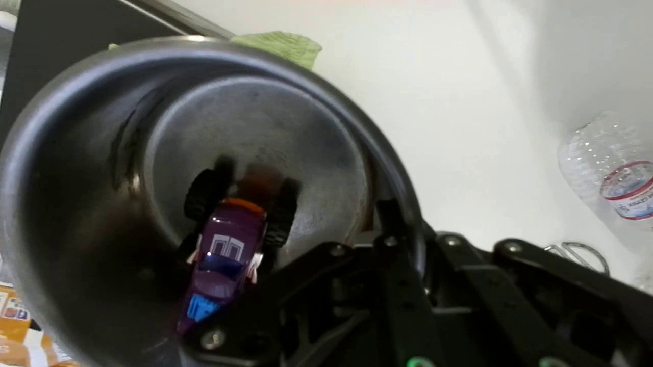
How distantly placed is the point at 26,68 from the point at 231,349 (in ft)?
1.13

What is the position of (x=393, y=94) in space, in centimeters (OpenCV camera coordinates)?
(8.6, -11.9, 48.7)

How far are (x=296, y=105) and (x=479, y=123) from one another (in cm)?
36.9

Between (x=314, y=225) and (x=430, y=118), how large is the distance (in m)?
0.32

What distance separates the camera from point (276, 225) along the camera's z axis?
0.20m

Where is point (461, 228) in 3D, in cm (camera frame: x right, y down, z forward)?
(19.1, 6.1, 53.2)

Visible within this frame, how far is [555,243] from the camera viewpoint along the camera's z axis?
52.2 cm

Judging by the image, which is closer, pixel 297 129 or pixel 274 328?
pixel 274 328

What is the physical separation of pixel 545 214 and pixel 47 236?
547 mm

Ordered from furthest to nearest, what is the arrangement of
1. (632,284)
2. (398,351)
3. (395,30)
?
(632,284) > (395,30) > (398,351)

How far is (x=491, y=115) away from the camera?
0.48 m

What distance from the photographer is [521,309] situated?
0.09 m

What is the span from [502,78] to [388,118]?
0.15 m

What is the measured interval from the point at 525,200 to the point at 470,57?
0.679 feet

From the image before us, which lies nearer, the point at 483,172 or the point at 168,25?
the point at 168,25

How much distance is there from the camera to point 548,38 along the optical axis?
1.470ft

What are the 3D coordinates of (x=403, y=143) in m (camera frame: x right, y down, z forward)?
(0.103, -0.057, 0.506)

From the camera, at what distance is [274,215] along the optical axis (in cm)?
20.5

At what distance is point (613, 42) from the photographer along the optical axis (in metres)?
0.44

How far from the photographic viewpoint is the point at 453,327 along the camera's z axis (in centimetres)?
9.0

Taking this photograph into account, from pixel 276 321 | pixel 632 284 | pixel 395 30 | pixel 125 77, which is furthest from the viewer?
pixel 632 284

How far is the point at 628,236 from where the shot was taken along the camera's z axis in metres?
0.51
